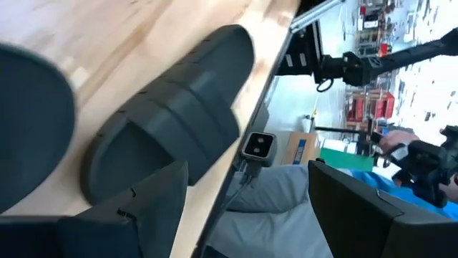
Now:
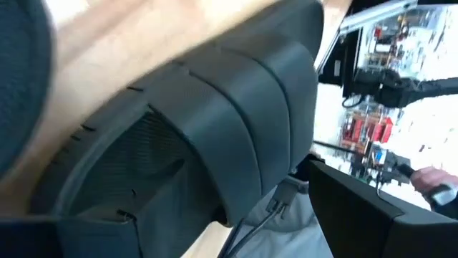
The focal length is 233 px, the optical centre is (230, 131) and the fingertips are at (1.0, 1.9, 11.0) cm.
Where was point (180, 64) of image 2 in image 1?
[143, 94]
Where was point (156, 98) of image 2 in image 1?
[132, 115]
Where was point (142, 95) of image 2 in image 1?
[124, 114]
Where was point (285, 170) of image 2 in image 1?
[221, 147]
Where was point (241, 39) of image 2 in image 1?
[177, 71]
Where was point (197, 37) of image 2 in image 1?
[155, 73]
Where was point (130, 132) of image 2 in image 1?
[121, 134]
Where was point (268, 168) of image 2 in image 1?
[208, 146]
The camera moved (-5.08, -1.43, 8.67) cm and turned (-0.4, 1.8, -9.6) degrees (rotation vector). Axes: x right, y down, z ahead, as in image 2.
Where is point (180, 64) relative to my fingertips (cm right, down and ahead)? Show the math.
In image 1: (143, 94)
Lens distortion: small
Corrected for the turn = (143, 94) rotated by (0.4, -1.8, 9.6) degrees = (142, 77)
Shift in x = 142 - 180 = -38 px
Pixels from centre = 142 - 230 = -88 px
Depth = (focal length · move right - pixels from centre · move ahead) / shift = (233 · (-5.08) - (-88) · 8.67) / (-38) = (-1183.64 - (-762.96)) / (-38) = -420.68 / (-38) = 11.1 cm
Right of the camera = (x - centre x) · depth / focal length = (180 - 230) · 11.1 / 233 = -2.4 cm
Down from the camera = (y - centre y) · depth / focal length = (64 - 131) · 11.1 / 233 = -3.2 cm
Offset = (right, down, depth) - fingertips = (-2.4, -3.2, 11.1) - (1.0, 1.9, 11.0) = (-3.4, -5.1, 0.1) cm
Between the fingers? no
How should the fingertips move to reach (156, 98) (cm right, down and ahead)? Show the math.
In image 1: (132, 115)
Lens distortion: small
Corrected for the turn = (132, 115) rotated by (0.4, -1.8, 9.6) degrees = (127, 96)
Shift in x = 127 - 156 = -29 px
Pixels from centre = 127 - 230 = -103 px
Depth = (focal length · move right - pixels from centre · move ahead) / shift = (233 · (-5.08) - (-103) · 8.67) / (-29) = (-1183.64 - (-893.01)) / (-29) = -290.63 / (-29) = 10.0 cm
Right of the camera = (x - centre x) · depth / focal length = (156 - 230) · 10.0 / 233 = -3.2 cm
Down from the camera = (y - centre y) · depth / focal length = (98 - 131) · 10.0 / 233 = -1.4 cm
Offset = (right, down, depth) - fingertips = (-3.2, -1.4, 10.0) - (1.0, 1.9, 11.0) = (-4.2, -3.3, -1.0) cm
Between the fingers? no
